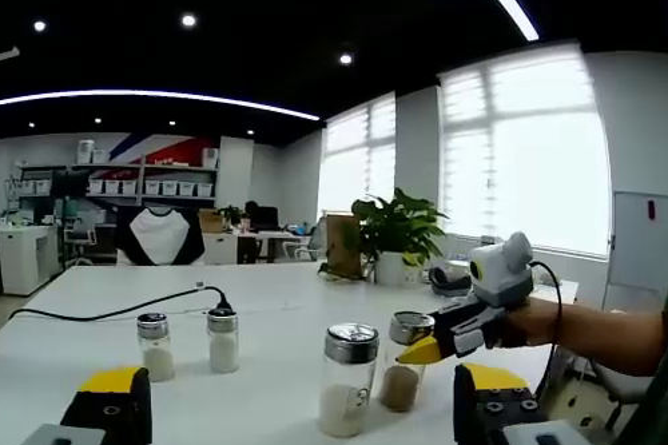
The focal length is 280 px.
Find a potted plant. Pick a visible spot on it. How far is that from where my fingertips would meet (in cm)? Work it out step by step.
Where the fingertips would meet: at (299, 354), depth ≈ 12.4 cm
Potted plant: at (400, 229), depth ≈ 95.0 cm
Forward = object depth - fingertip depth = 95.0 - 12.4 = 82.6 cm
Right of the fingertips ≈ 33.9 cm
Down from the fingertips ≈ -11.2 cm
Total distance = √(forward² + right² + down²) = √(82.6² + 33.9² + (-11.2)²) = 90.0 cm
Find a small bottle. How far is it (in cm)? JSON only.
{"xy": [154, 336], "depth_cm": 31.0}
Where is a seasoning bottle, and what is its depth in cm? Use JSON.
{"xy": [350, 342], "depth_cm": 24.2}
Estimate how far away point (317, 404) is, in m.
0.314
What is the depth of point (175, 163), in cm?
466.0
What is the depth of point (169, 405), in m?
0.270
